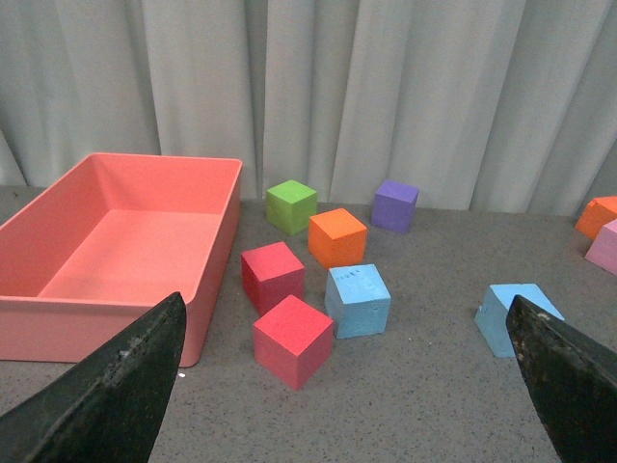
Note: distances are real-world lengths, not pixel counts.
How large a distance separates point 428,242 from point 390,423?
1.102 ft

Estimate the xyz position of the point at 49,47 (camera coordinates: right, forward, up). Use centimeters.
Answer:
(-41.0, 60.4, 30.0)

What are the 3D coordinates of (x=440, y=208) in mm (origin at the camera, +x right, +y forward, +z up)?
(249, 725, 54)

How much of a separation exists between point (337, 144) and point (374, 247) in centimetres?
20.1

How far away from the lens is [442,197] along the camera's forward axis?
2.355ft

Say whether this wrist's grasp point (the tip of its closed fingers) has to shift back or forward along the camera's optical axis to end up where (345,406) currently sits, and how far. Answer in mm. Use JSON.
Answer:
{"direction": "forward", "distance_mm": 279}

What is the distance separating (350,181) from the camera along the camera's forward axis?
69.8 cm

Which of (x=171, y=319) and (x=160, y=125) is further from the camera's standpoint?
(x=160, y=125)

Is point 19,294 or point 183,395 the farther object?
point 19,294

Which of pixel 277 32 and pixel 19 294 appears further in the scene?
pixel 277 32

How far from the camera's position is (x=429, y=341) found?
0.46m

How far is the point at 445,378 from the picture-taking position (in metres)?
0.41

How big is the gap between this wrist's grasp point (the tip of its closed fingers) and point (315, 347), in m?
0.30

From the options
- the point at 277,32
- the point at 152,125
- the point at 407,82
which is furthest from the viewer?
the point at 152,125

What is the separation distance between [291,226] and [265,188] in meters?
0.13

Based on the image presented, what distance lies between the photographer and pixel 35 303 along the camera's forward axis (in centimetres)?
34.4

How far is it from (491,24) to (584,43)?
14.7cm

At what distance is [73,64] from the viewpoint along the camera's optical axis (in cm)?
58.9

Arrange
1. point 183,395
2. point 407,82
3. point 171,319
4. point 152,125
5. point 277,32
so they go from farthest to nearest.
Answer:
point 152,125 > point 407,82 > point 277,32 > point 183,395 > point 171,319

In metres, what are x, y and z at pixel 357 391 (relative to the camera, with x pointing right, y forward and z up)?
(0.051, 0.395, -0.159)

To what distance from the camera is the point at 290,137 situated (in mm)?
656

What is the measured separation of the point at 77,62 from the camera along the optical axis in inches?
23.13

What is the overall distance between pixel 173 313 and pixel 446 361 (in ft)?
1.35

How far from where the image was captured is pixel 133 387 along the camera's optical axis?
74mm

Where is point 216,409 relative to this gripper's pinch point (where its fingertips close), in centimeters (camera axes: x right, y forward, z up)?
(-9.9, 26.9, -14.8)

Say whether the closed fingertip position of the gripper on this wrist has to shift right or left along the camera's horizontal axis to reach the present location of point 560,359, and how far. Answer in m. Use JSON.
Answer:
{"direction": "right", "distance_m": 0.043}
